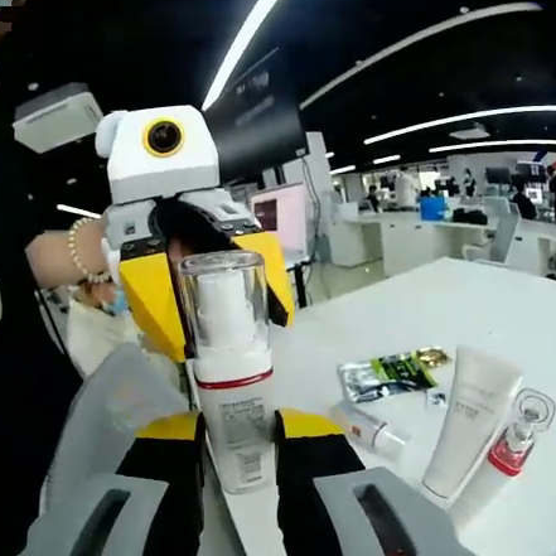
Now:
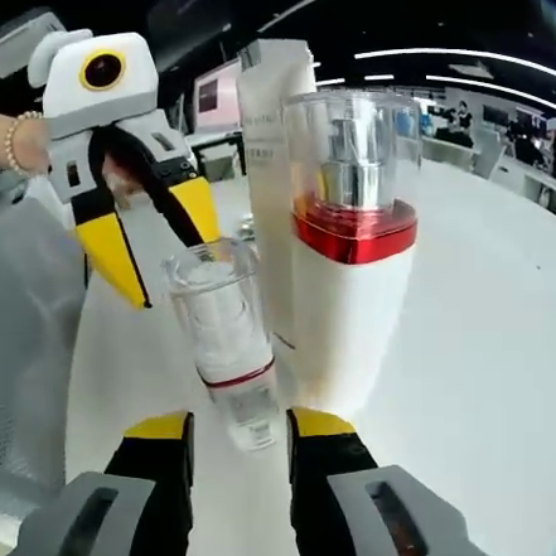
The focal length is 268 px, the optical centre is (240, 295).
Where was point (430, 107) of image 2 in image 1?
[437, 181]
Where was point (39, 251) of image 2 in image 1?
[146, 405]
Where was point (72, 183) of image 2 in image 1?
moved
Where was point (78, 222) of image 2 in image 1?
moved
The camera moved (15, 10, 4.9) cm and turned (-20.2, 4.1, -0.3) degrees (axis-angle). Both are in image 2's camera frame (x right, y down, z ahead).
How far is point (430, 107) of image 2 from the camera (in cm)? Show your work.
In image 1: (437, 181)
Lens distortion: too large to triangulate
Depth by eye ≈ 303.2 cm
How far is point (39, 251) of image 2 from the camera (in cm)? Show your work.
In image 1: (146, 405)
Lens distortion: too large to triangulate
Depth by eye ≈ 33.2 cm
